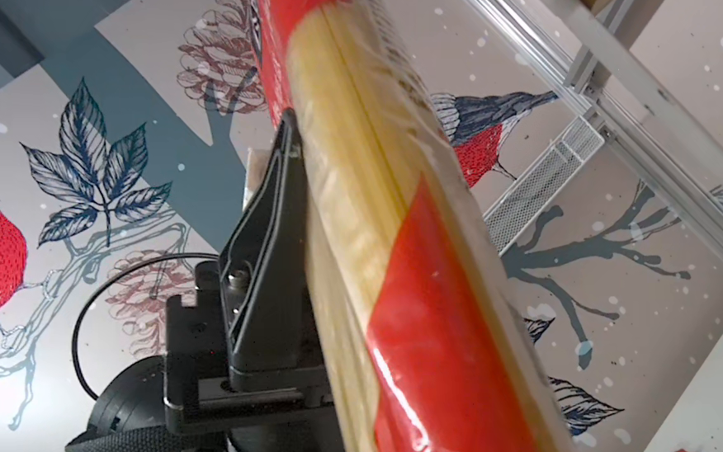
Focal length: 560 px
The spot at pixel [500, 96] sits 90 centimeters from the camera.
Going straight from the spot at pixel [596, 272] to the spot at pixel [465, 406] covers 79 centimeters.
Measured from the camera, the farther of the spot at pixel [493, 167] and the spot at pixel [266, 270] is the spot at pixel [493, 167].
